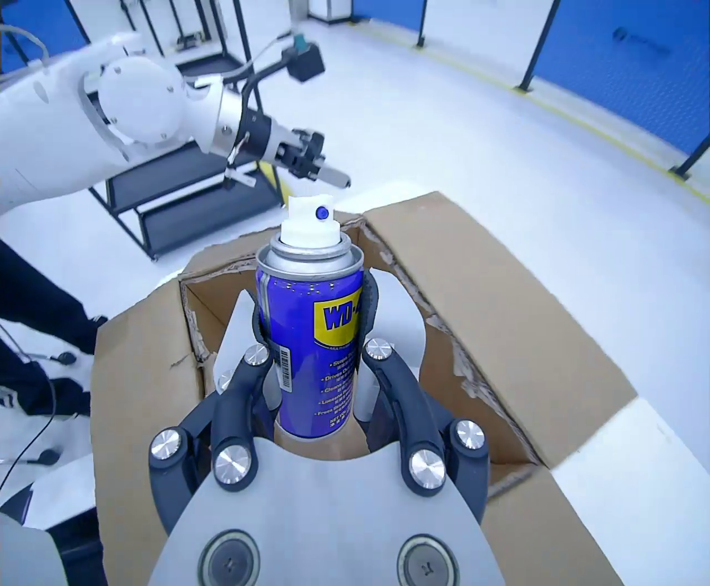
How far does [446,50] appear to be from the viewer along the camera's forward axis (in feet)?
9.112

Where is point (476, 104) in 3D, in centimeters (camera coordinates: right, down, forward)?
(120.8, -157.2, 217.1)

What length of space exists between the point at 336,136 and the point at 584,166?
1.774m

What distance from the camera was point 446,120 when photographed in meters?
2.037

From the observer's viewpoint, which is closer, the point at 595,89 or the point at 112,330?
the point at 112,330

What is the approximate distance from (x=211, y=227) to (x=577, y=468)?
1597 mm

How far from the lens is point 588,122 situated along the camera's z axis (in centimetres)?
198.8

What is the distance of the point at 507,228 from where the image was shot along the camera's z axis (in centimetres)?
140.3

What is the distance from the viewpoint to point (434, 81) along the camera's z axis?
7.948 ft

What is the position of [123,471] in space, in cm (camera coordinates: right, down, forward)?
(-16.7, 14.6, 20.3)

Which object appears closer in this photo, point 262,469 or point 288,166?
point 262,469

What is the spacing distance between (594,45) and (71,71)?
3.150m

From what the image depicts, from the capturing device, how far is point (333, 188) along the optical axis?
166.6 cm

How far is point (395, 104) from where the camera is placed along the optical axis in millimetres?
2189

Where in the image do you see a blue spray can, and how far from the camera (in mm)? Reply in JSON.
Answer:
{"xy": [302, 287], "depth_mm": 96}

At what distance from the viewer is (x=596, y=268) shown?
124.7cm

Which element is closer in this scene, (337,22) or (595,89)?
(595,89)

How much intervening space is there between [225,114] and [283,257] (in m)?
0.297
